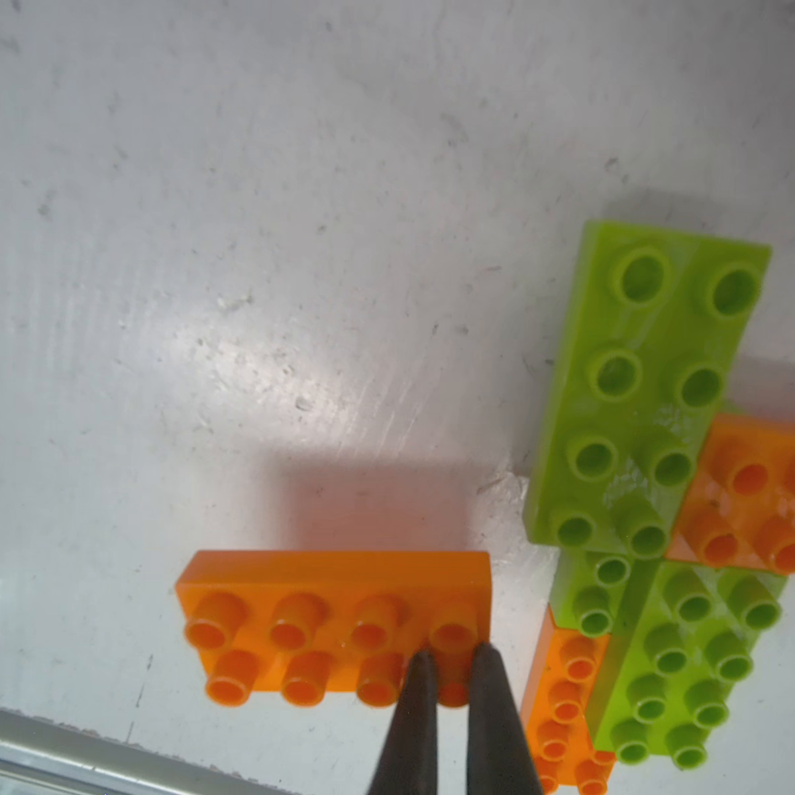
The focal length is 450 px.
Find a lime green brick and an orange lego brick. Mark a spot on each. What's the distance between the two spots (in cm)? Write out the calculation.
Lime green brick: pixel (664, 299), depth ≈ 8.4 cm
Orange lego brick: pixel (301, 625), depth ≈ 8.9 cm
Difference across the image ≈ 9.2 cm
Depth difference = 8.9 - 8.4 = 0.5 cm
Straight-line distance = √(difference across the image² + depth difference²) = √(9.2² + 0.5²) = 9.2 cm
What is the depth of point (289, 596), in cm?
9.2
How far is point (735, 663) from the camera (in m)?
0.115
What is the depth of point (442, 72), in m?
0.086
